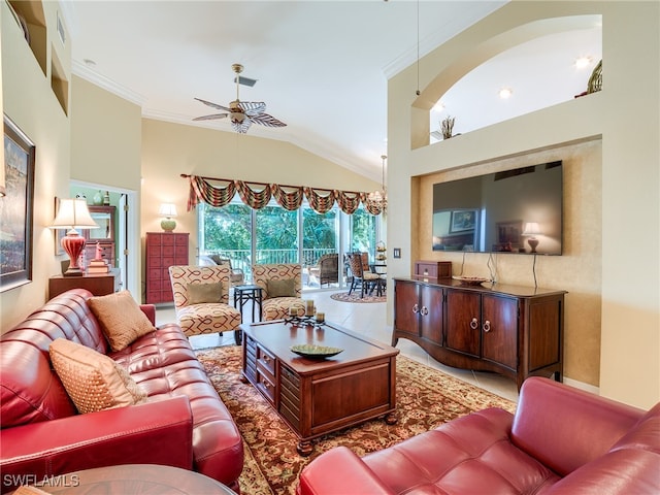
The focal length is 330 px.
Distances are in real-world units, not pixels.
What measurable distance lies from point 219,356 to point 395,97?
3.82 m

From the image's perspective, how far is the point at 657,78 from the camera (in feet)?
7.38

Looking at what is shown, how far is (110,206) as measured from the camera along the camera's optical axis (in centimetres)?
620

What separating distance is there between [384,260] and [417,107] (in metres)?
4.75

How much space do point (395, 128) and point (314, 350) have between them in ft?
10.7

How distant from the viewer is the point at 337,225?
8.59 m

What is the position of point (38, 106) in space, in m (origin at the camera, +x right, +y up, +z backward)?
(-2.07, 1.00, -2.37)

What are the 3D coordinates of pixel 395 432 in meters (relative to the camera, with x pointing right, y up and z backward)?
(0.42, -1.20, -2.16)

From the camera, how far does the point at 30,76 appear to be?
217cm

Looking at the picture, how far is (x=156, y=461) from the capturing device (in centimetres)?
117

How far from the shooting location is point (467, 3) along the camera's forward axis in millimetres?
3232

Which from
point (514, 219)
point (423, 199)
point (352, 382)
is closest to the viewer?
point (352, 382)

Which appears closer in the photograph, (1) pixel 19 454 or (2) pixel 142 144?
(1) pixel 19 454

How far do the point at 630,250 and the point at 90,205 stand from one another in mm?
7532

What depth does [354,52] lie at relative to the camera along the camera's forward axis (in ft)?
13.3

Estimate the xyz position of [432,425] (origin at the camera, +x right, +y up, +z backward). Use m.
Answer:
(0.69, -1.20, -2.24)

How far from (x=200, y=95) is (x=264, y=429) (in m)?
5.14

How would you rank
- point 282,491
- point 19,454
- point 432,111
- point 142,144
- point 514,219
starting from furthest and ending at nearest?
point 142,144 > point 432,111 > point 514,219 > point 282,491 > point 19,454

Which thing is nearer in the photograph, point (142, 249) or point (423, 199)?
point (423, 199)

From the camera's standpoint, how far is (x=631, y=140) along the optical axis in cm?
236

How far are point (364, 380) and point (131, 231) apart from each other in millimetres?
5109

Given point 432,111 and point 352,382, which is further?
point 432,111

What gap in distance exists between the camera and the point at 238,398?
102 inches
